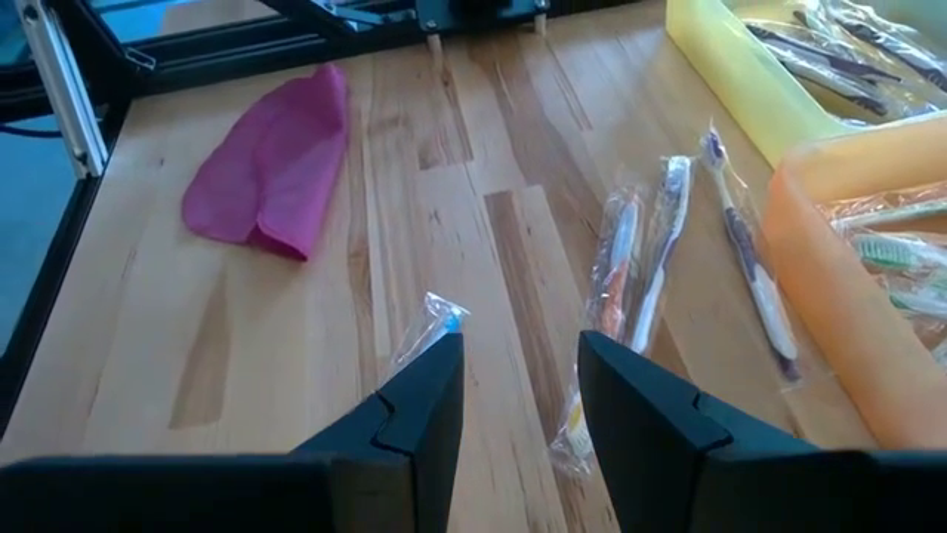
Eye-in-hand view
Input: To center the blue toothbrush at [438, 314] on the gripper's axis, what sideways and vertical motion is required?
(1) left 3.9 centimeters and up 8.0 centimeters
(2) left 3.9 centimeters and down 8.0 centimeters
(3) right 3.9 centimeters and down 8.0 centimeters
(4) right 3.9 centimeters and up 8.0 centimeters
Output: (2)
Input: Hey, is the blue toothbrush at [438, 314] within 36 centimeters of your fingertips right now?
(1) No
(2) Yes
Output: (2)
